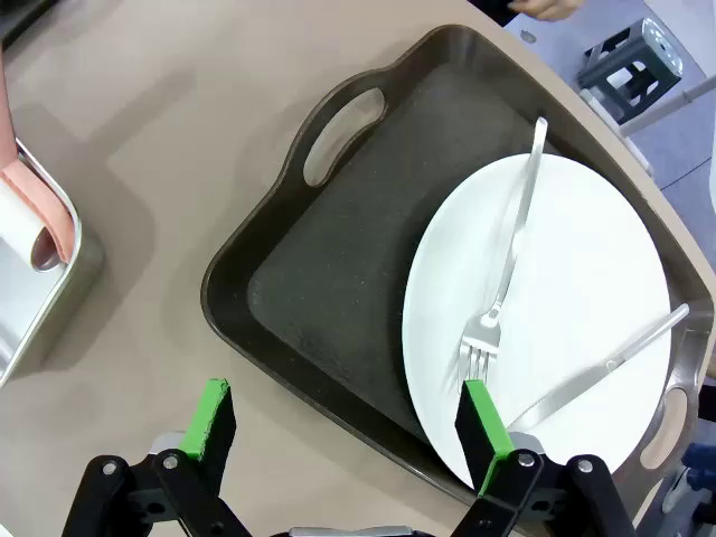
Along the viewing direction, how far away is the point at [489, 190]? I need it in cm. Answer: 25.8 cm
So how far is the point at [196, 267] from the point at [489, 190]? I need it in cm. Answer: 19.4 cm
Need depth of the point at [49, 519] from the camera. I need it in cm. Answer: 18.5 cm
